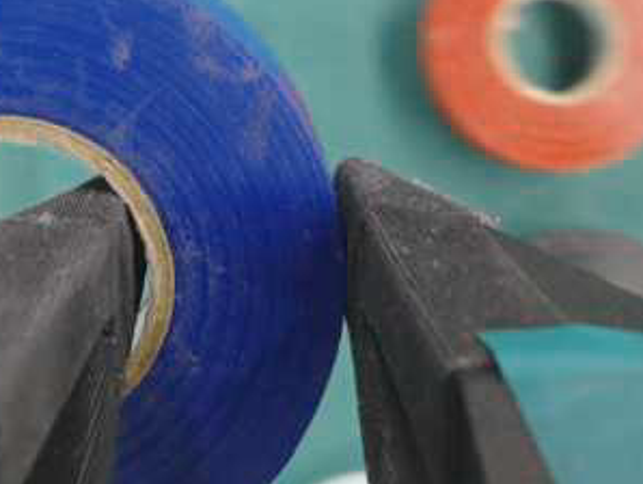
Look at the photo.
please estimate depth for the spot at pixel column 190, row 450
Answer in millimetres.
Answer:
152mm.
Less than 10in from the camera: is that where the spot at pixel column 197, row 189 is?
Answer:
Yes.
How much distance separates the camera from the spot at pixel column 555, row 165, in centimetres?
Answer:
40.4cm.
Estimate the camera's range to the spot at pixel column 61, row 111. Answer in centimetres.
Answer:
14.0cm.
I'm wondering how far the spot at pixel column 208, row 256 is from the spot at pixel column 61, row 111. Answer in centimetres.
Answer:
2.2cm.
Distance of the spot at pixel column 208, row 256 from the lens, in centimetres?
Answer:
14.6cm.
